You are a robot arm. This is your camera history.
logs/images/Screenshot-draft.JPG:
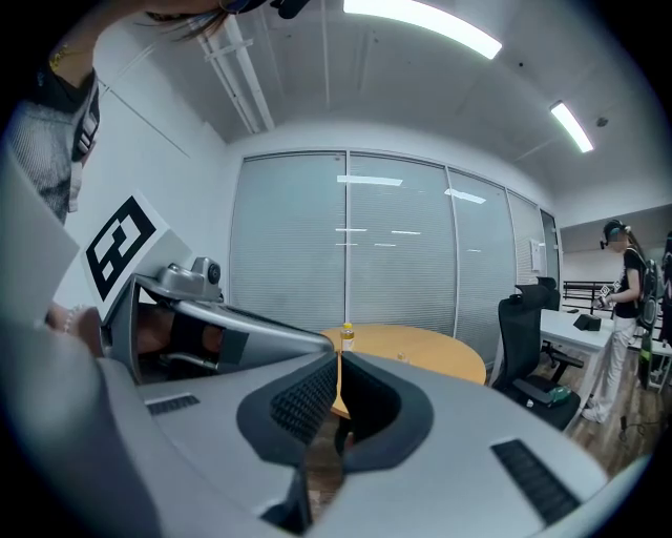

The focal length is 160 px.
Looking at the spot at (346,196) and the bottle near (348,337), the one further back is the spot at (346,196).
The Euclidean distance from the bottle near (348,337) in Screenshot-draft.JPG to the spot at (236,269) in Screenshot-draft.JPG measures 1.17 meters.
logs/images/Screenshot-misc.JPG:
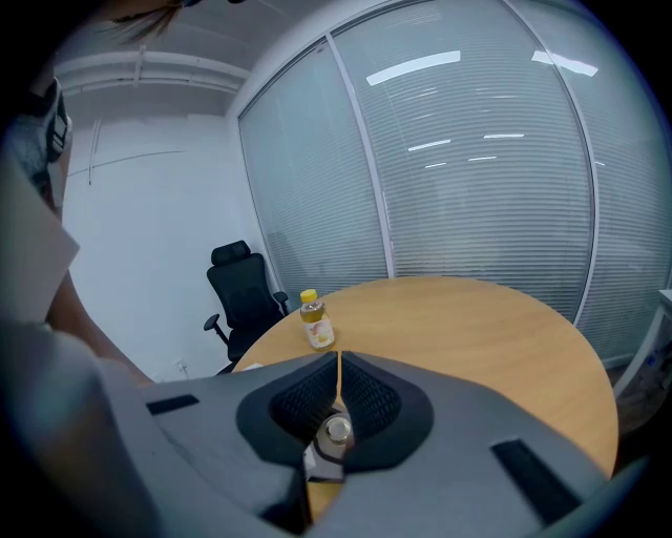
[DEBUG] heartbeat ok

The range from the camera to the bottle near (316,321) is 0.40 meters.
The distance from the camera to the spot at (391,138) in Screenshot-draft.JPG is 1.38 meters.
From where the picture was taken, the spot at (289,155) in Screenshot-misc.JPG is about 0.91 meters away.
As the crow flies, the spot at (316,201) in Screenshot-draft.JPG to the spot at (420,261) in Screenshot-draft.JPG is 1.08 meters.
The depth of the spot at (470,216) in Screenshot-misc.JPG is 0.55 meters.
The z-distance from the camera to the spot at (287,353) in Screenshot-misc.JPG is 0.43 meters.
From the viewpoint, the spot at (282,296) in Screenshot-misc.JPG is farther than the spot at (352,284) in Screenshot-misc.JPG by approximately 0.25 meters.
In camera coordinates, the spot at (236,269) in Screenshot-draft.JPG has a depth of 1.30 meters.
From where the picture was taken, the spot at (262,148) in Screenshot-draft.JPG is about 1.32 meters away.
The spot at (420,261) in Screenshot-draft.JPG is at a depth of 1.35 meters.
